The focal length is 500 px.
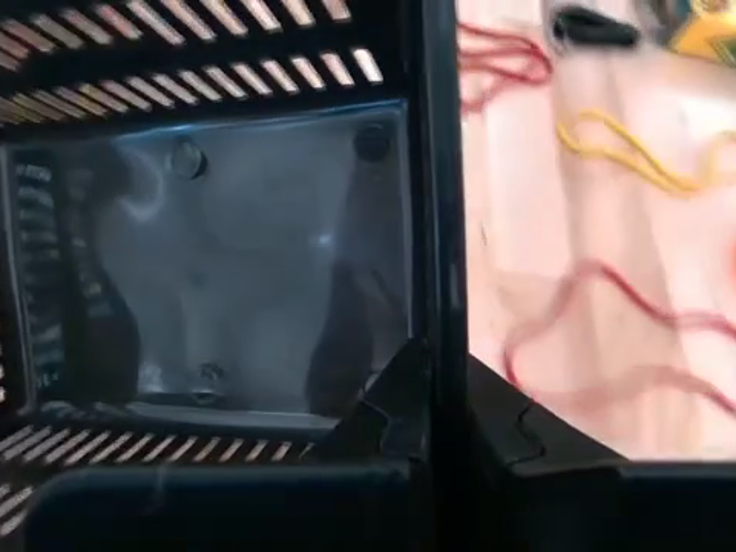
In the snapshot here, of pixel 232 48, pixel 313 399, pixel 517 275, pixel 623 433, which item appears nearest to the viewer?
pixel 232 48

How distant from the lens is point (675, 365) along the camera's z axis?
0.734 ft

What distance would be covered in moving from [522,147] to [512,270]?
0.262 feet

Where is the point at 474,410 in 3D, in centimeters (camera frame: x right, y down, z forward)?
(1.6, 2.0, 7.2)

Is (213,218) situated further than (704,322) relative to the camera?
No

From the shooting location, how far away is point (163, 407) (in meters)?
0.197

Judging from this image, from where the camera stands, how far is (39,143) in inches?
8.20

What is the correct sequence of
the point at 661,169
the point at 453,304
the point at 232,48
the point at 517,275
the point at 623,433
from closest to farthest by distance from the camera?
the point at 453,304 < the point at 232,48 < the point at 623,433 < the point at 517,275 < the point at 661,169

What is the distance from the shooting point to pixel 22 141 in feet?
0.686

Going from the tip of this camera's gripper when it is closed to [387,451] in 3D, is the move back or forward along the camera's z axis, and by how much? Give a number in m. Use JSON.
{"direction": "back", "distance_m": 0.048}

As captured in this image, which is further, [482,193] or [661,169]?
[661,169]

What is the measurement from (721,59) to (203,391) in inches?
15.71

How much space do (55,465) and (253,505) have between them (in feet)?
0.587

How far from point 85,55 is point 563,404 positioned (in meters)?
0.218

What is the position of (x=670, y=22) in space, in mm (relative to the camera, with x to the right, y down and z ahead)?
(214, -180, 341)

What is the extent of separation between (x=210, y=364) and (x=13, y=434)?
0.269 ft

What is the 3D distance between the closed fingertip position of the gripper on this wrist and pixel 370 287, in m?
0.071

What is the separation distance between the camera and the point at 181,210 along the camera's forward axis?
0.196m

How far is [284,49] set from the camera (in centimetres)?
15.5

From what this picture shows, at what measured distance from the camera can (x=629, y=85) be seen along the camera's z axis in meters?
0.313

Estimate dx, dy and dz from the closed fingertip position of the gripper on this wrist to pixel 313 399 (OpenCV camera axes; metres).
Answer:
(-0.034, 0.025, 0.074)

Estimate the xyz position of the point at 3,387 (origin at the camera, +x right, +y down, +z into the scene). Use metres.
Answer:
(-0.145, 0.044, 0.201)

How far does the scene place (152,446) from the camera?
0.182 meters

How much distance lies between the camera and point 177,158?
19.6 cm

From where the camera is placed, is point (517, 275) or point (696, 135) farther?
point (696, 135)

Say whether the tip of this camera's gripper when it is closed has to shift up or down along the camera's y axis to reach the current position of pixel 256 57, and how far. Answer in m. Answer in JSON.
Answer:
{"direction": "up", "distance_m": 0.090}

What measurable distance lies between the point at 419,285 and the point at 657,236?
16.3cm
